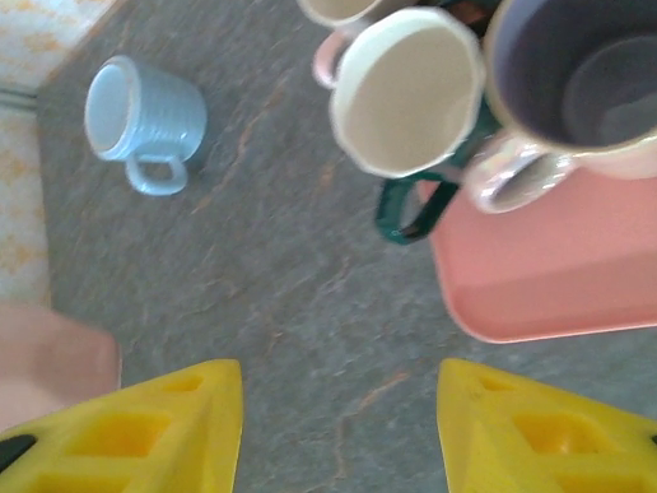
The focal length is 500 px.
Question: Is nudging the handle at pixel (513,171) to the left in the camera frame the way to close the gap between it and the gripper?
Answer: Yes.

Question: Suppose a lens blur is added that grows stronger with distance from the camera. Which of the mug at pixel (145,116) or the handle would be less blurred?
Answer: The handle.

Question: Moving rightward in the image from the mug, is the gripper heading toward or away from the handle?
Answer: Toward.

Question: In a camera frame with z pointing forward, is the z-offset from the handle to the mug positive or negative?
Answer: Positive.

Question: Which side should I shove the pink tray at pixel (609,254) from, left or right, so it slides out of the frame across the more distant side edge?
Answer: Right.

